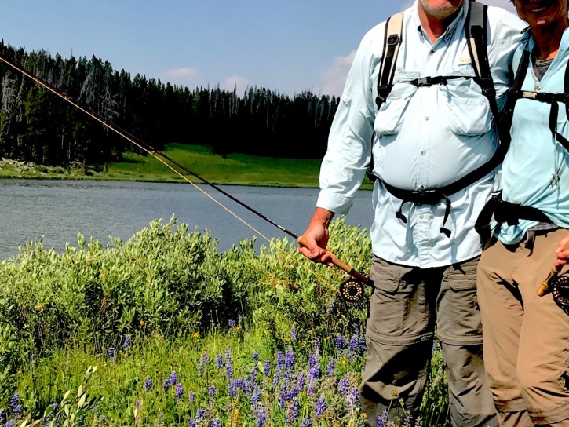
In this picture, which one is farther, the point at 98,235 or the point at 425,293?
the point at 98,235

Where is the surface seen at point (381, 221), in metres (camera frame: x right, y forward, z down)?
(0.62, 4.62, 0.06)

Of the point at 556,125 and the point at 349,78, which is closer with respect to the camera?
the point at 556,125

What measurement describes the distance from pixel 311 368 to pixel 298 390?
0.44 m

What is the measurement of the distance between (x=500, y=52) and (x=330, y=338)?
4.91 m

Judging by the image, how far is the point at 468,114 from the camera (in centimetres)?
424

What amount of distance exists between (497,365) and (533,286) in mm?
534

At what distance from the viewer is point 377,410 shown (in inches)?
184

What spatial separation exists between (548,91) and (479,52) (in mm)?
608

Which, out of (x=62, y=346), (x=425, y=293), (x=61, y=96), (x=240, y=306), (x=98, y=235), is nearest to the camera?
(x=425, y=293)

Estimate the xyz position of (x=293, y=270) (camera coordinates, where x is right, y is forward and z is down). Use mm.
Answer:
(127, 9948, 788)

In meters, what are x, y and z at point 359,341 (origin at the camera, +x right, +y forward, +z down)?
(0.76, 7.29, 1.31)

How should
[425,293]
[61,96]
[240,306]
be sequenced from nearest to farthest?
[425,293], [61,96], [240,306]

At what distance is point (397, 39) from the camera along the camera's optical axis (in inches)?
177

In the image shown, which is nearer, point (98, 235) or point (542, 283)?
point (542, 283)

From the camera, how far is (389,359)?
4.58 m

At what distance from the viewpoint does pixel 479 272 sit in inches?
162

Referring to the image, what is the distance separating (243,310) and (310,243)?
25.3 feet

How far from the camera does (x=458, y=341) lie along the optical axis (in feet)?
14.3

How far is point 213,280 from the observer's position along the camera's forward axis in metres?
11.7

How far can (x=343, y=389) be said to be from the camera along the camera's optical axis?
5425 mm

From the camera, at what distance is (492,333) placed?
13.0 feet

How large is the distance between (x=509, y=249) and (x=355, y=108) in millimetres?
1389
